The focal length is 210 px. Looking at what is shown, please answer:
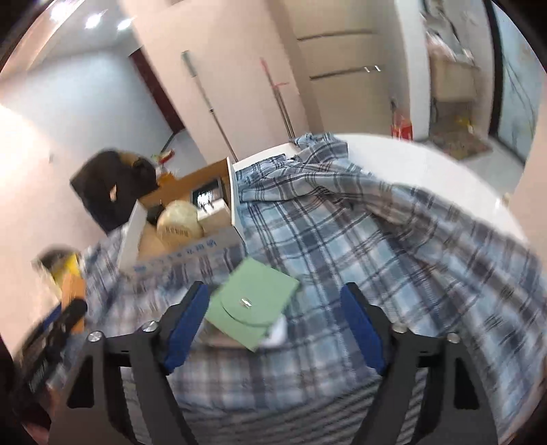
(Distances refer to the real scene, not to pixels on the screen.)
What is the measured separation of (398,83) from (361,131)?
1.886 ft

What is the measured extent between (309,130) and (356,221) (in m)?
1.602

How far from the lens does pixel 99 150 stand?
5.728 ft

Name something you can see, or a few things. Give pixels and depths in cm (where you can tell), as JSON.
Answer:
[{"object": "blue plaid cloth", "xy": [359, 240], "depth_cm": 24.3}, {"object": "green snap pouch", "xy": [253, 298], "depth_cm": 20.9}, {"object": "amber case", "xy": [72, 288]}, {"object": "round white table", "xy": [427, 161], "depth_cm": 28.9}, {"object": "box", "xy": [191, 253], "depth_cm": 29.6}]

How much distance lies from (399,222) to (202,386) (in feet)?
0.969

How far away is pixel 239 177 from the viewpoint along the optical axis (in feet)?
1.363

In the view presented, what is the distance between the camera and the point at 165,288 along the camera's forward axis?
27.9cm

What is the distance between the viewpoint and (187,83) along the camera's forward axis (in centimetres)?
120.3

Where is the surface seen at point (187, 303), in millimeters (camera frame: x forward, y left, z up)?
(86, 39, -34)

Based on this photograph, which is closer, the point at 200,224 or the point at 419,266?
the point at 419,266

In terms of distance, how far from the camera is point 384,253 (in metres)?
0.220

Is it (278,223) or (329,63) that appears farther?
(329,63)

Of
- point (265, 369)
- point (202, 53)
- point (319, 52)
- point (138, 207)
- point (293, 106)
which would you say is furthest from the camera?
point (293, 106)

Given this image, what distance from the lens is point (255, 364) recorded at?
0.187 metres

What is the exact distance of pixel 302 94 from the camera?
129.1 centimetres

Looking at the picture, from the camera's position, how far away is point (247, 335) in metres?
0.180

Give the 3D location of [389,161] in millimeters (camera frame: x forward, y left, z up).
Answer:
(316, -206, 118)

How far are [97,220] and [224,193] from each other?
1.518 m
